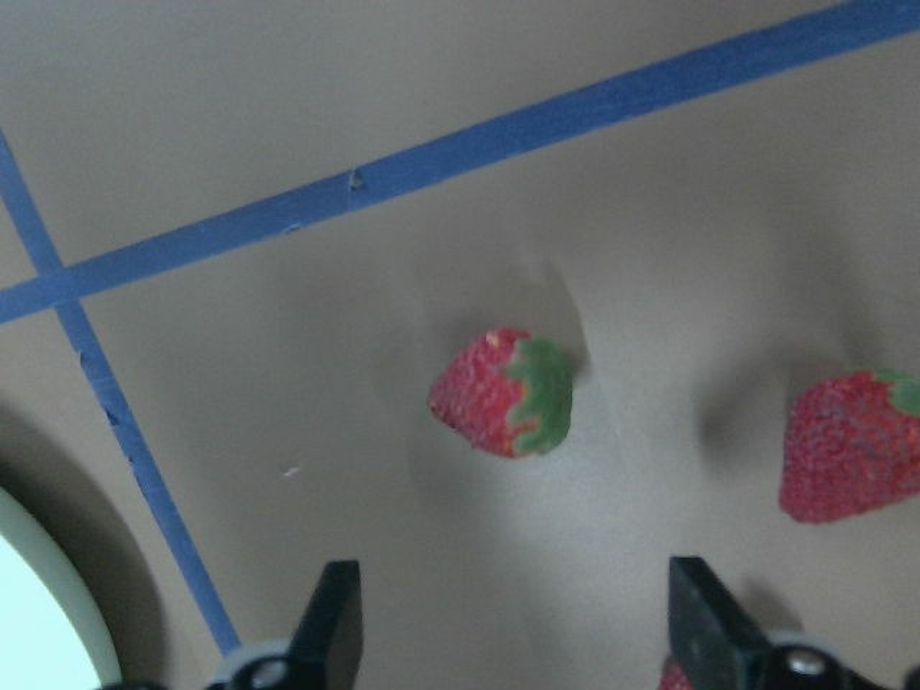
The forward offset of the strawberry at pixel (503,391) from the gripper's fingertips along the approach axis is 1 centimetre.
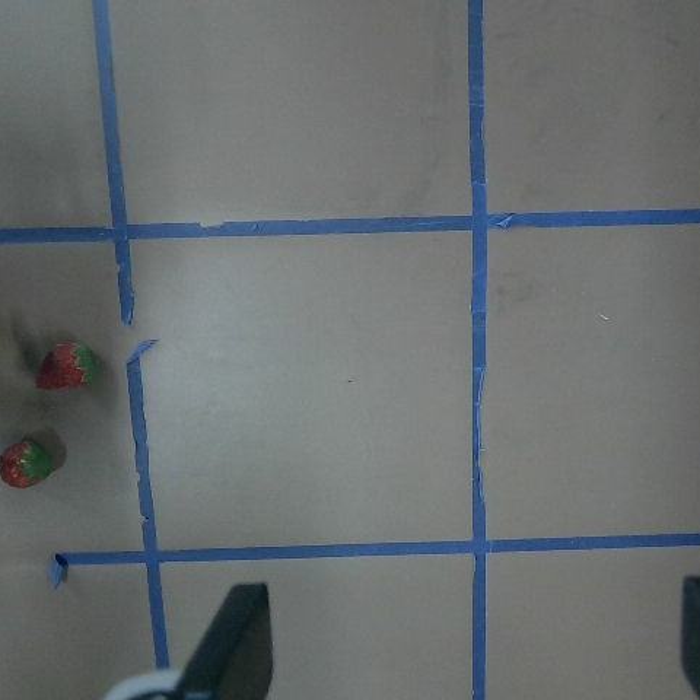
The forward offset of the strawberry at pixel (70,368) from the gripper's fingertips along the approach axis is 29 centimetres.
